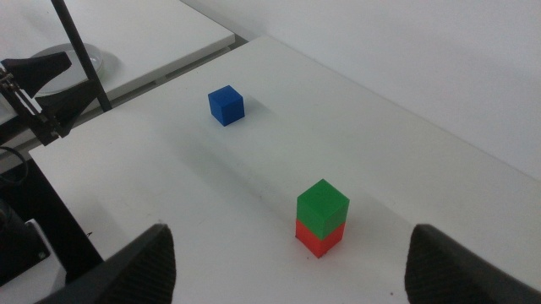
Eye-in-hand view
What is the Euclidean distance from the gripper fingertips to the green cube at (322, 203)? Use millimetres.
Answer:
384 mm
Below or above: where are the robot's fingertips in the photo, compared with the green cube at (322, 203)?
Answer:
below
